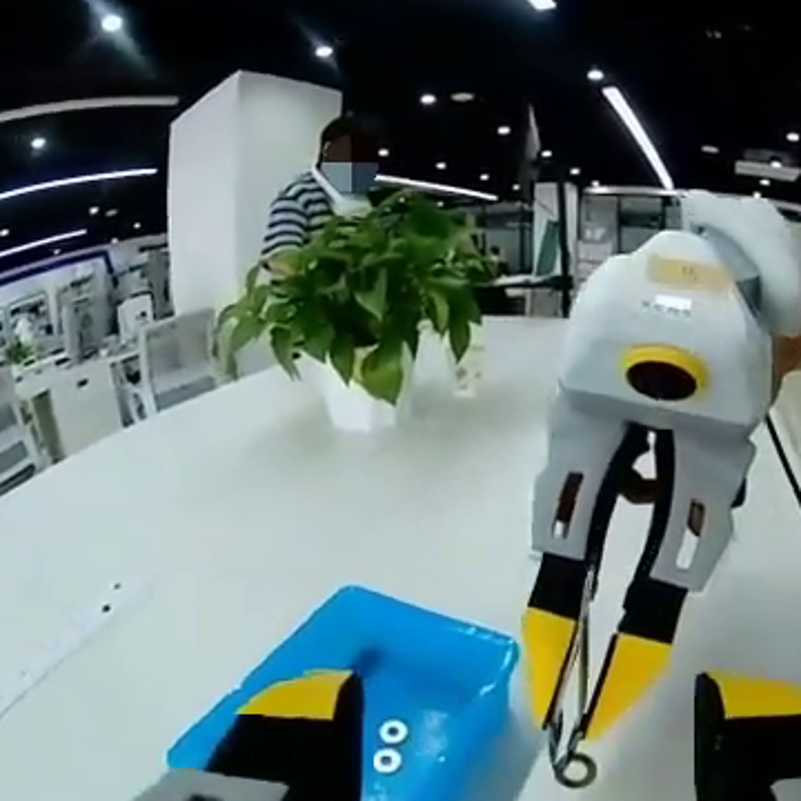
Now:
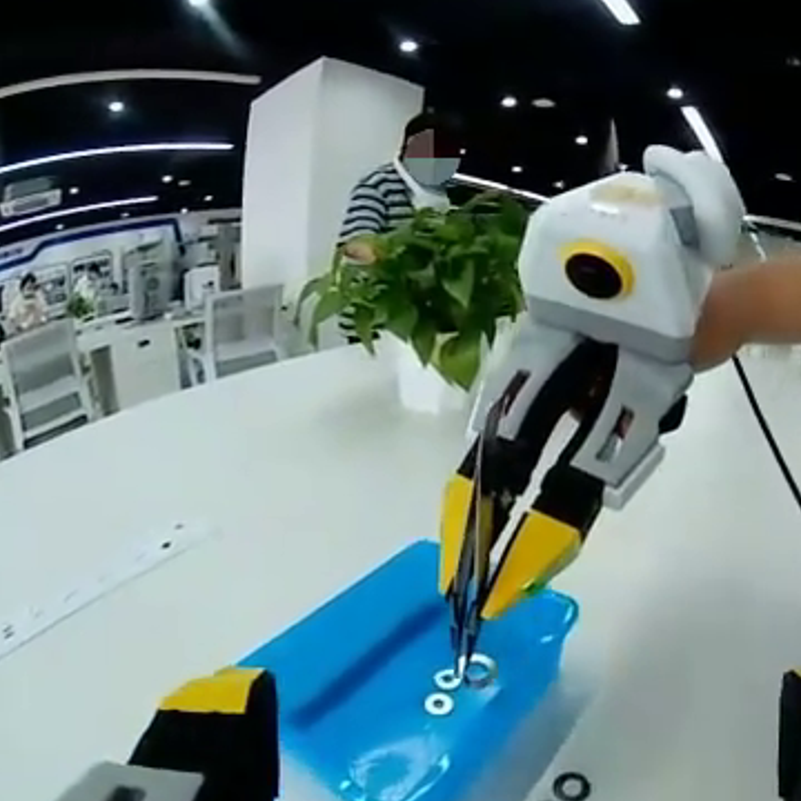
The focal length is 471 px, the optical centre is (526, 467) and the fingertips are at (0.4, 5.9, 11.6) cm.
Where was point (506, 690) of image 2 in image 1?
[452, 746]
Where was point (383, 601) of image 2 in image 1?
[323, 654]
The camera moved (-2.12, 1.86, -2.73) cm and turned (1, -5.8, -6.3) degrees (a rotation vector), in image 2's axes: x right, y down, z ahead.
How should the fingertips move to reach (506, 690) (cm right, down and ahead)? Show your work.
Match in image 1: (452, 746)
Lens distortion: too large to triangulate
Depth ≈ 20.3 cm
Right of the camera ≈ -1.0 cm
Down from the camera ≈ 10.5 cm
Offset = (right, down, depth) - fingertips = (-1.0, 10.5, 20.3) - (0.4, 5.9, 11.6) = (-1.4, 4.6, 8.7) cm
Would the fingertips close on that exact spot? no
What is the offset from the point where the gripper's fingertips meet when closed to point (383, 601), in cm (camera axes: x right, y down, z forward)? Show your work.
Match in image 1: (323, 654)
Lens distortion: too large to triangulate
Depth ≈ 28.5 cm
Right of the camera ≈ -9.2 cm
Down from the camera ≈ 8.7 cm
Offset = (right, down, depth) - fingertips = (-9.2, 8.7, 28.5) - (0.4, 5.9, 11.6) = (-9.6, 2.8, 16.9) cm
Would the fingertips close on that exact spot? no
